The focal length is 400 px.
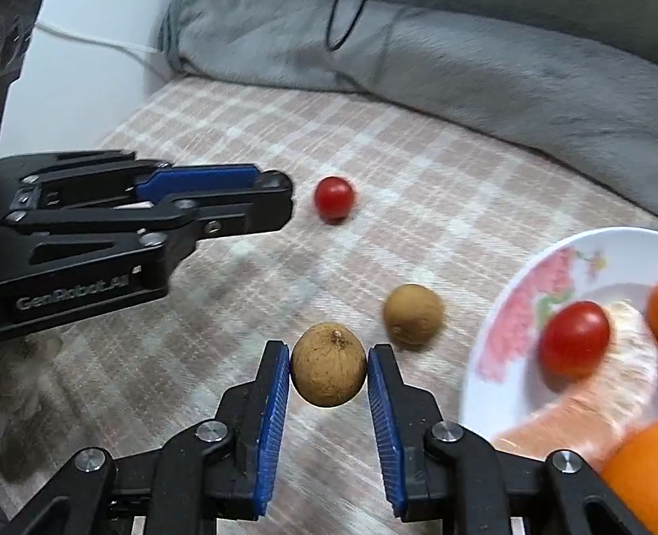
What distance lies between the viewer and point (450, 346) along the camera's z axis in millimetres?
187

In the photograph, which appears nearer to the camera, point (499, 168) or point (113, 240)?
point (113, 240)

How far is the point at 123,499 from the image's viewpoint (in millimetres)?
61

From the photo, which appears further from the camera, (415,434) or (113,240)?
(113,240)

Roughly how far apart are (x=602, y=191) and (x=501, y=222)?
3.26 inches

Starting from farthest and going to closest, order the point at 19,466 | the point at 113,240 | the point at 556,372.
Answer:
the point at 19,466, the point at 556,372, the point at 113,240

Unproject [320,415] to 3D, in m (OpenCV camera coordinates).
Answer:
(-0.004, 0.069, 0.179)

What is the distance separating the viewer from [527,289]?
6.32 inches

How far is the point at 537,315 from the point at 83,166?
0.215 m

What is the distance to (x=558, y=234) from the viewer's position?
0.684 ft

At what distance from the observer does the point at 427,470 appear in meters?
0.070

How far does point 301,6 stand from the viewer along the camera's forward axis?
1.012ft

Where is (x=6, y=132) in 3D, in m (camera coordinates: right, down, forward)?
(-0.329, -0.134, 0.295)

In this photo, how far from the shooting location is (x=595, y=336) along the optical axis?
133 millimetres

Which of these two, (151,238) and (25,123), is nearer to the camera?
(151,238)

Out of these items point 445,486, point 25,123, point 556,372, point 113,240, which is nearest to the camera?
point 445,486

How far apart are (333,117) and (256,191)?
0.171m

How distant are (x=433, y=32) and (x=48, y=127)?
386 mm

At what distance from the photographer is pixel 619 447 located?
10.9cm

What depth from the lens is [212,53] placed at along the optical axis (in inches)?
14.30

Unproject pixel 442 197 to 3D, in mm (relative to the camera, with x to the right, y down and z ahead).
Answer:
(70, -43, 238)

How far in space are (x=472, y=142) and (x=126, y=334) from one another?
26.2cm

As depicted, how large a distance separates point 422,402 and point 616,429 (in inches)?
3.64
